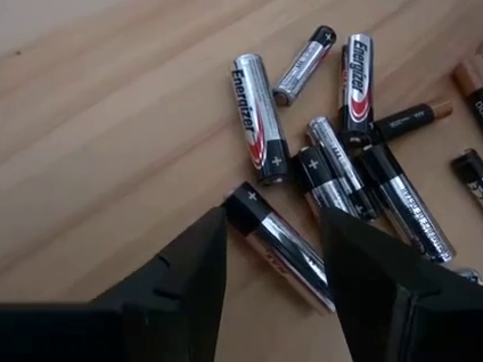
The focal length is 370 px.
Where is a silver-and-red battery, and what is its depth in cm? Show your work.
Location: (358, 52)
Opposite edges: (341, 91), (371, 91)
Apparent size = 371 - 341 = 30 px
Actual size ≈ 1.2 cm
Depth = focal length × actual size / apparent size = 370 × 1.2 / 30 = 14.8 cm
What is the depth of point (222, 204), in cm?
12.1
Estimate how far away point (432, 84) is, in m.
0.17
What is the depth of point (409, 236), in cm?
13.4
